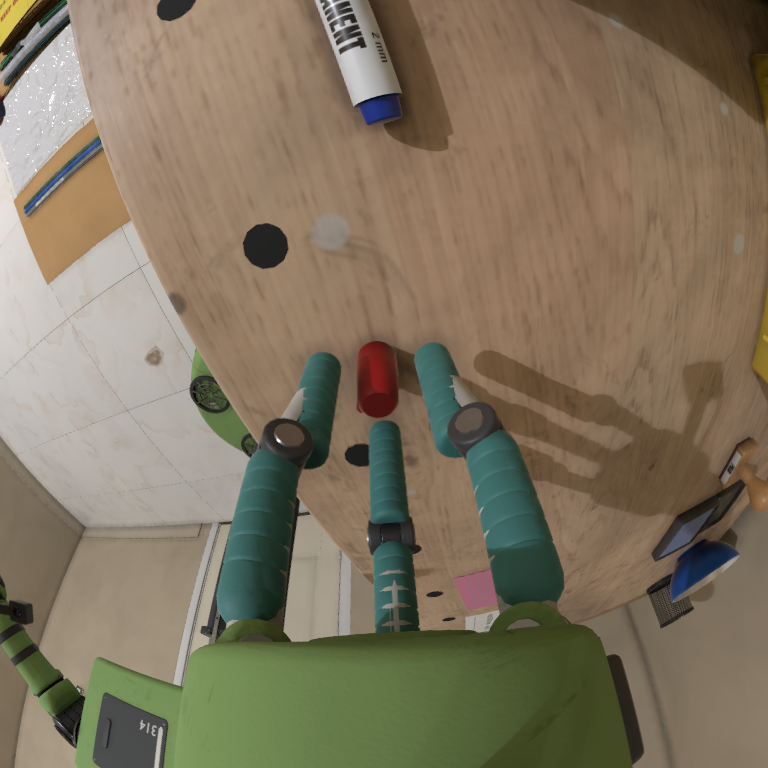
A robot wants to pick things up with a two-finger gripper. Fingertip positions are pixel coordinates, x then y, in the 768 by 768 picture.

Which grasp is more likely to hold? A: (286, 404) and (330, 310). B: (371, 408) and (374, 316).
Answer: B

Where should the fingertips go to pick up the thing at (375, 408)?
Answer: [[330, 367], [419, 365]]

